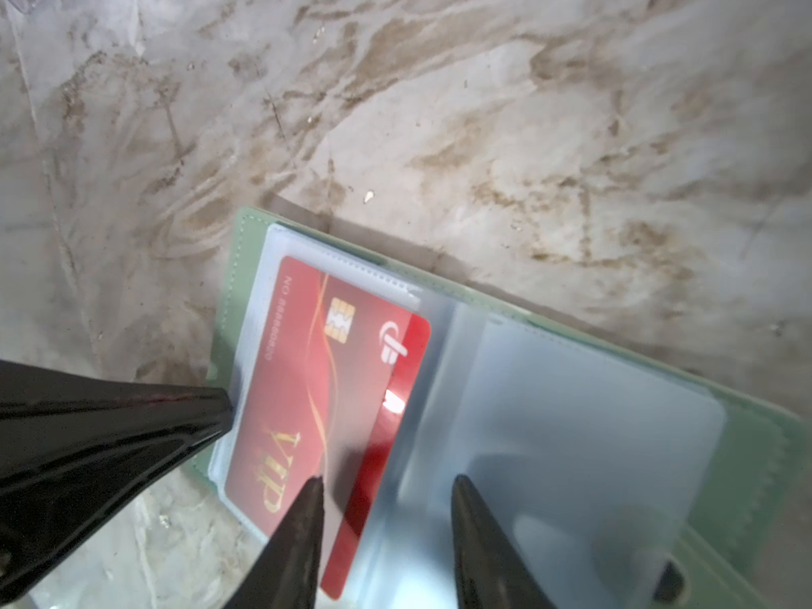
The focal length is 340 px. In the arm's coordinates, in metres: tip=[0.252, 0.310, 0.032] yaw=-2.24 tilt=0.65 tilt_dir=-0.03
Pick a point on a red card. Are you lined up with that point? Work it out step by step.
Red card: pixel (309, 379)
Where the gripper would land if it went straight down: (389, 489)
Offset right in the picture ~ -0.025 m
Offset up in the picture ~ 0.027 m
Picture right, in the arm's axes = (cos(yaw), sin(yaw)) = (cos(-2.24), sin(-2.24)) = (-0.620, -0.784)
Picture up, in the arm's axes = (-sin(yaw), cos(yaw)) = (0.784, -0.620)
Move = offset right * picture right + offset up * picture up = -0.025 * (-0.620, -0.784) + 0.027 * (0.784, -0.620) = (0.037, 0.003) m
New position = tip + move = (0.252, 0.310) + (0.037, 0.003) = (0.289, 0.313) m
Distance to move = sqrt(0.037**2 + 0.003**2) = 0.037 m
Lined up (within 0.02 m)? 0.037 >= 0.02, so no
